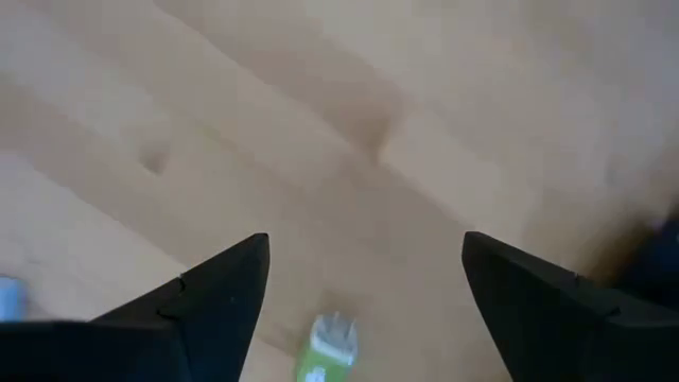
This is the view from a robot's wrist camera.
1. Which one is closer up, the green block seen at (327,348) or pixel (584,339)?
Pixel (584,339)
